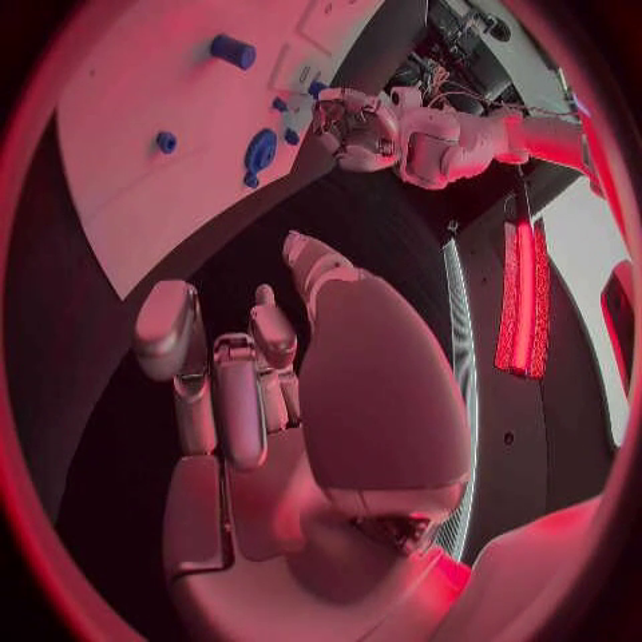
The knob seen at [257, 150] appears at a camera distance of 8.1 inches.
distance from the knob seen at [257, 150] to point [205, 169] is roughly 3.3 inches
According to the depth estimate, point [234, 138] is 6.6 inches from the camera.
